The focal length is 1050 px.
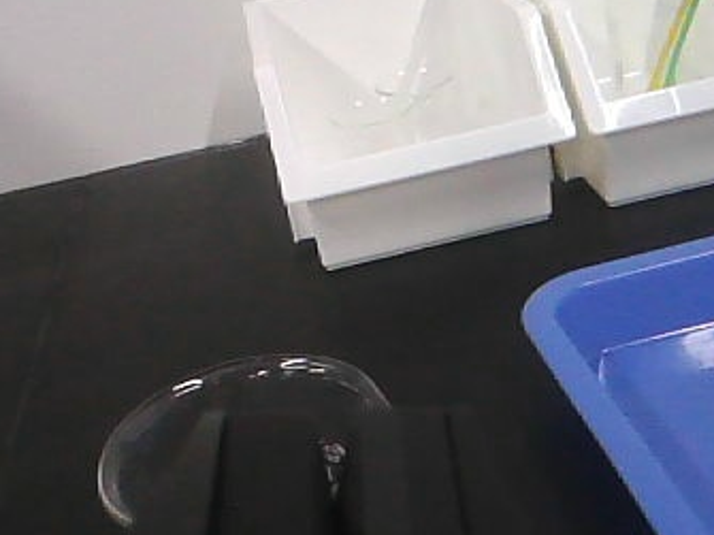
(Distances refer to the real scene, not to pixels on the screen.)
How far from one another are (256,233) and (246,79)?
19.4 cm

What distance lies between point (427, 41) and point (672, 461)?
0.410 m

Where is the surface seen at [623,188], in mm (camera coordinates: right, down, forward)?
(142, -42, 559)

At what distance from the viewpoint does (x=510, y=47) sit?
0.559m

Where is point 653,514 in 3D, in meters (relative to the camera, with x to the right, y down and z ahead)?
(0.086, 0.072, 0.312)

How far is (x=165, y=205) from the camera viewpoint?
2.299 ft

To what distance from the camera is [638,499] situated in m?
0.319

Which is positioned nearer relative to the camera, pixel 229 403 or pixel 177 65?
pixel 229 403

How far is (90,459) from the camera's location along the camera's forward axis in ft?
1.483

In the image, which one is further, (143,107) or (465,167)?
(143,107)

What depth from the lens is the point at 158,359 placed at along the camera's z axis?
0.517 meters

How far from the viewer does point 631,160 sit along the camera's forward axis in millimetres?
550

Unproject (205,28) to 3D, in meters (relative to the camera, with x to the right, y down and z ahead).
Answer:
(-0.112, -0.176, 0.761)

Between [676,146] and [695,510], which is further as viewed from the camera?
[676,146]

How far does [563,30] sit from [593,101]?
4.2 centimetres

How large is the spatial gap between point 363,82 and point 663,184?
0.244 m

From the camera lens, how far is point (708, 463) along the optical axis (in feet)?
1.223

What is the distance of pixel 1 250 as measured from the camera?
68.6cm

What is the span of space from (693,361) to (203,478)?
0.361 metres

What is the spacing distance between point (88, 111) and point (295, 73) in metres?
0.195

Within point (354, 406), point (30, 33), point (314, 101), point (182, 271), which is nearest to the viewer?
point (354, 406)

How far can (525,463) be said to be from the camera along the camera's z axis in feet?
1.288

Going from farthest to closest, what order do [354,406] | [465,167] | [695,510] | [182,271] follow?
[182,271], [465,167], [354,406], [695,510]
